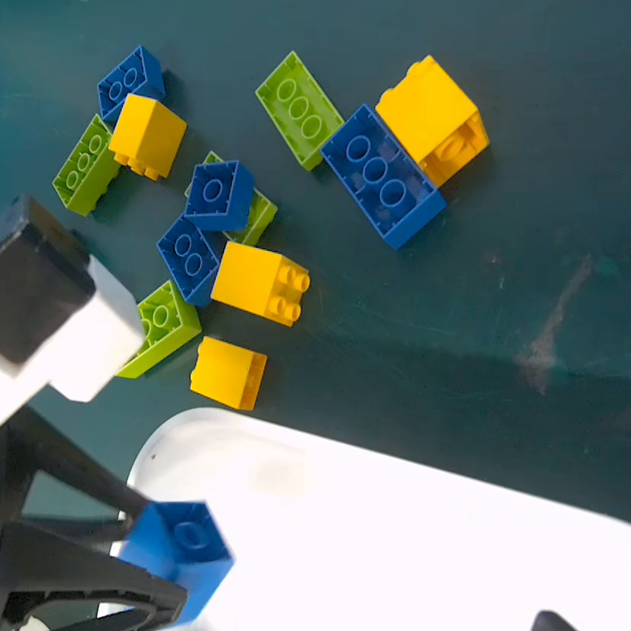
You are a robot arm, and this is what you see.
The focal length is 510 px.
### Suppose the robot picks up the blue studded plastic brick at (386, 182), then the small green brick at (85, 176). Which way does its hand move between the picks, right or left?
left

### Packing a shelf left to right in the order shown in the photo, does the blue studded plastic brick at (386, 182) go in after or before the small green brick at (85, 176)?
after

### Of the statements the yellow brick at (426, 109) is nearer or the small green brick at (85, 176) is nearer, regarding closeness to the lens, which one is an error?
the small green brick is nearer

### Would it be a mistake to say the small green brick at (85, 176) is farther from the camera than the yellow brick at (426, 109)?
no

